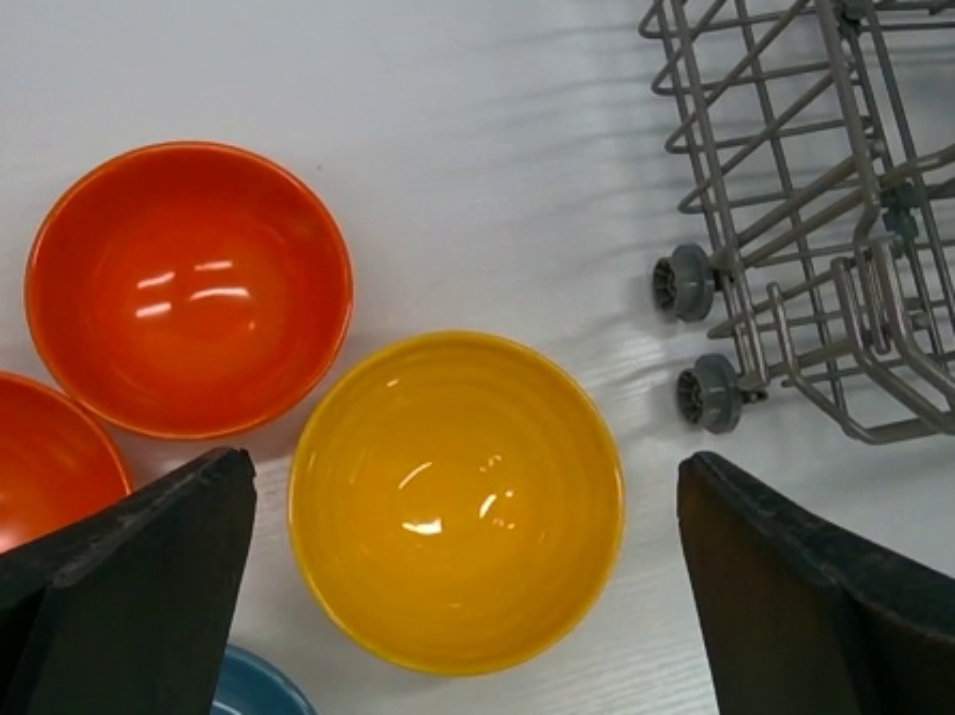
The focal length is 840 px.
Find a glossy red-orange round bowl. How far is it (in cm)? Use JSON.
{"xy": [187, 294], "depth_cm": 32.2}
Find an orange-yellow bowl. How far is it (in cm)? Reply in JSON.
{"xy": [455, 476], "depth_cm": 33.1}
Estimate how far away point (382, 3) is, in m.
0.393
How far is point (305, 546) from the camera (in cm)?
29.3
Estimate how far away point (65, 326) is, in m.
0.292
